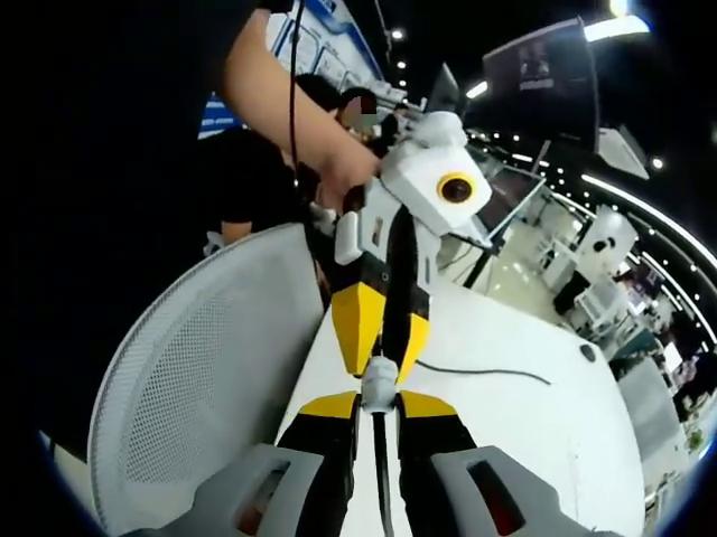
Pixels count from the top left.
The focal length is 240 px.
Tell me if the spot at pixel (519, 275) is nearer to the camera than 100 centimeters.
Nope

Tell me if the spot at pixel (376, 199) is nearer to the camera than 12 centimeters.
Nope

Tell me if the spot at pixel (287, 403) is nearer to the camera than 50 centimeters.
Yep

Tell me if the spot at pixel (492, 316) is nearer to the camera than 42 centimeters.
Nope

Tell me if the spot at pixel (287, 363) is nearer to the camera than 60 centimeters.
Yep

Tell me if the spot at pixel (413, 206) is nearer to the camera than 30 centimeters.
Yep

